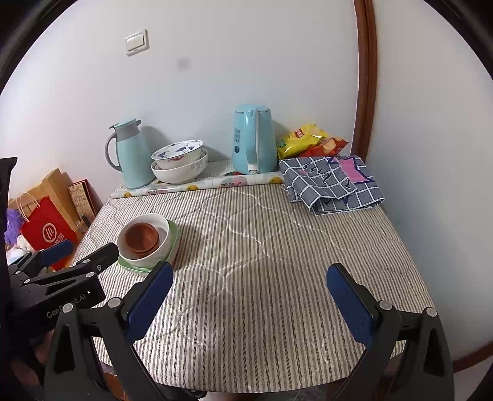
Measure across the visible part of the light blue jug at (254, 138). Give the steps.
True size ≈ 12.8 cm
Edges: (232, 140), (274, 137)
Size in pixels = √((274 − 232)² + (140 − 137)²) = 42 px
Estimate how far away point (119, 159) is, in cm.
52.2
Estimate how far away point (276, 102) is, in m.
0.58
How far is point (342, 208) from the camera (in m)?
0.45
